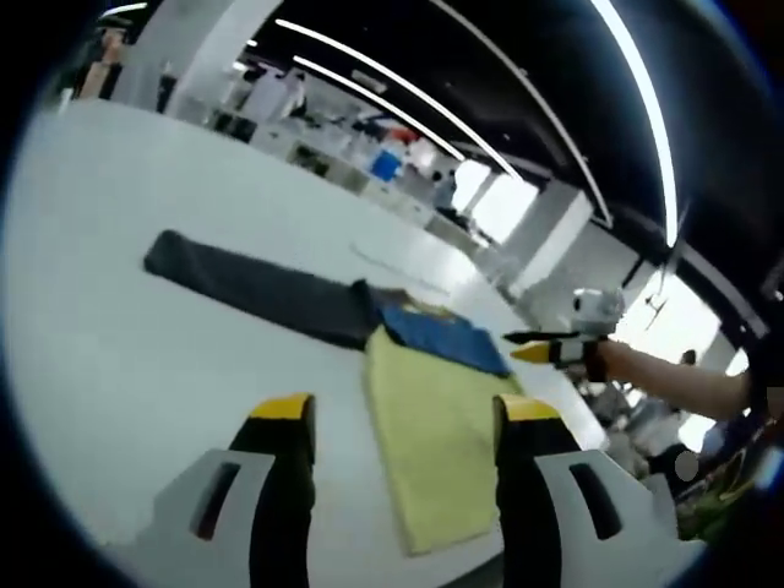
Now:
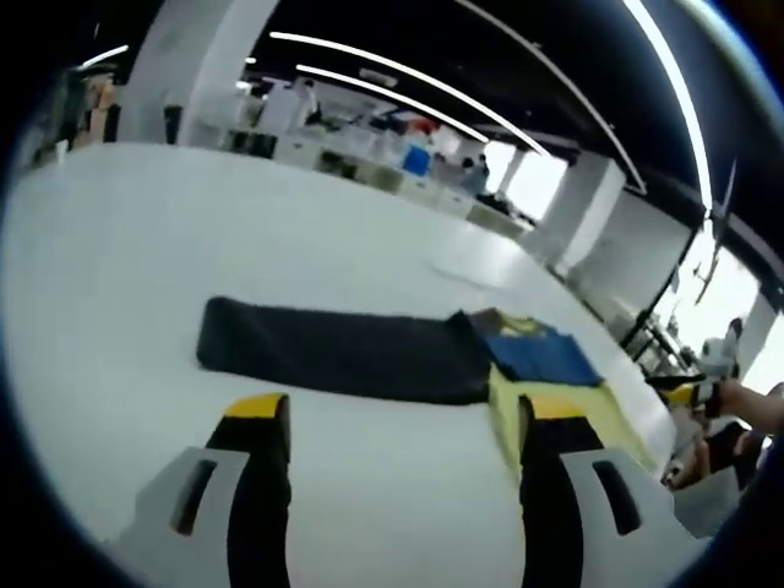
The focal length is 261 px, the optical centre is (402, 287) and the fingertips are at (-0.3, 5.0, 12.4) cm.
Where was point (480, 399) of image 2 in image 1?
[357, 347]
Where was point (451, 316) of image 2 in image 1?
[353, 283]
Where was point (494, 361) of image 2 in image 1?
[382, 324]
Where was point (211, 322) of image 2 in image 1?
[160, 245]
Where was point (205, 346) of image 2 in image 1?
[152, 258]
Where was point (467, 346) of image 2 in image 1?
[361, 307]
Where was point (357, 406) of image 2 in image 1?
[249, 321]
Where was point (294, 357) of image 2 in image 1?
[213, 278]
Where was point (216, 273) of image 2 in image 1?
[173, 216]
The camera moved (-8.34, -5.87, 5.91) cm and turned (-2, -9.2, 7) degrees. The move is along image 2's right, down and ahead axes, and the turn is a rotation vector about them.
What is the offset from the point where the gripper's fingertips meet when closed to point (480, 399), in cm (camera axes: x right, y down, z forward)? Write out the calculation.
Match in image 1: (357, 347)
Lens distortion: too large to triangulate
Depth by eye ~ 26.2 cm
Right of the camera ~ 8.8 cm
Down from the camera ~ 12.5 cm
Offset = (right, down, depth) - fingertips = (8.8, 12.5, 26.2) - (-0.3, 5.0, 12.4) = (9.1, 7.5, 13.8) cm
Between the fingers? no
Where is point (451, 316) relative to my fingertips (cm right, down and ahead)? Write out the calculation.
Match in image 1: (353, 283)
Lens distortion: small
Without the rotation = (353, 283) rotated by (2, 9.2, -7) degrees = (395, 277)
Shift in x = 395 - 451 = -56 px
Pixels from centre = 395 - 402 = -7 px
Depth = (focal length * move right - pixels from centre * move ahead) / shift = (261 * (-8.34) - (-7) * 5.91) / (-56) = (-2176.74 - (-41.37)) / (-56) = -2135.37 / (-56) = 38.1 cm
Right of the camera = (x - centre x) * depth / focal length = (451 - 402) * 38.1 / 261 = 7.2 cm
Down from the camera = (y - centre y) * depth / focal length = (316 - 287) * 38.1 / 261 = 4.2 cm
Offset = (right, down, depth) - fingertips = (7.2, 4.2, 38.1) - (-0.3, 5.0, 12.4) = (7.5, -0.8, 25.7) cm
Between the fingers? no
